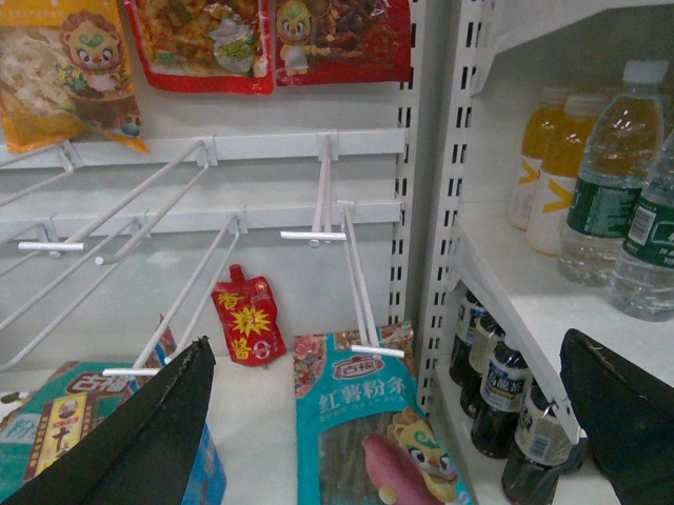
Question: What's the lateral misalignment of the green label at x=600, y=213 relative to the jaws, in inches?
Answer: 9.5 in to the right

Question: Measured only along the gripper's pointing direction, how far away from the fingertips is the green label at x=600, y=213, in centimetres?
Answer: 30.7 cm

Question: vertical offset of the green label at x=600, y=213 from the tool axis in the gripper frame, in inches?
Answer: 4.0 in down

